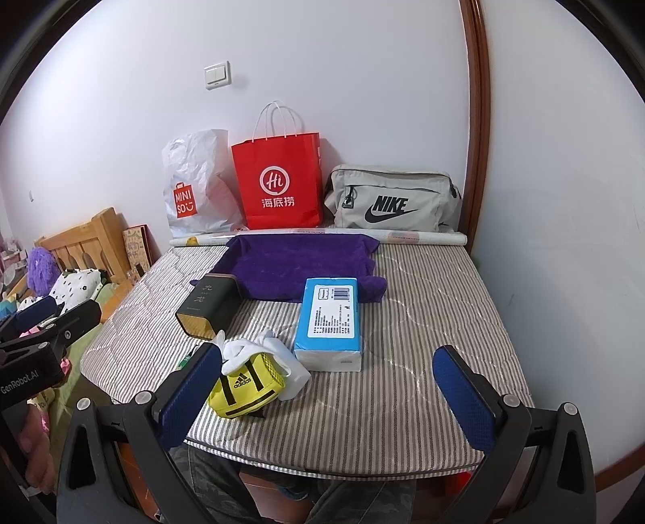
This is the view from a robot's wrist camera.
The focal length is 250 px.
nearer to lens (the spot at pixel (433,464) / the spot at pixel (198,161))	the spot at pixel (433,464)
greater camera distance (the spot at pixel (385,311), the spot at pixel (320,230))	the spot at pixel (320,230)
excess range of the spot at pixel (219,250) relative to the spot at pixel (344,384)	33.4 centimeters
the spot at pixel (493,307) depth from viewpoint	43.5 centimeters
